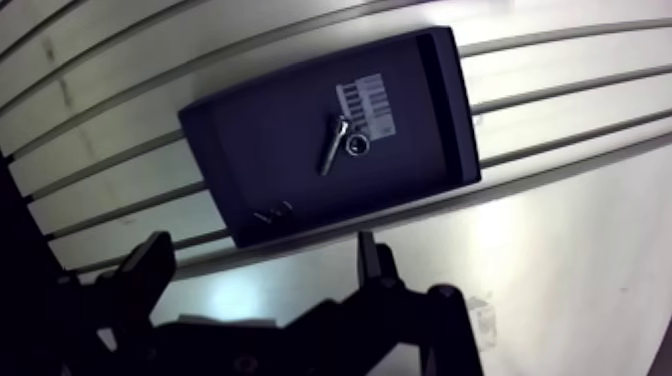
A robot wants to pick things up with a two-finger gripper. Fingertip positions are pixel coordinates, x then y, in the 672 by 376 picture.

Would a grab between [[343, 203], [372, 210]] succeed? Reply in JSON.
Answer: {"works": false, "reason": "finger_hits_object"}

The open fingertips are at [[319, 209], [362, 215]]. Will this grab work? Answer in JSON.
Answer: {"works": false, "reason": "finger_hits_object"}

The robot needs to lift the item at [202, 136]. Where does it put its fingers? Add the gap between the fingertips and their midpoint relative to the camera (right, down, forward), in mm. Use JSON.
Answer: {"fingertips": [[353, 194], [361, 220]], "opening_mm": 26, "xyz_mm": [22, 8, 321]}

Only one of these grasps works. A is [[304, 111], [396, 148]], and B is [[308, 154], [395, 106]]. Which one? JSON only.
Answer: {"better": "A", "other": "slips"}

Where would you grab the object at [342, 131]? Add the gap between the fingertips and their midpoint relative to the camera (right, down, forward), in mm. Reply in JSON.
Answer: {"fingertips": [[311, 135], [382, 155]], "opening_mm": 59, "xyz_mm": [12, -42, 301]}

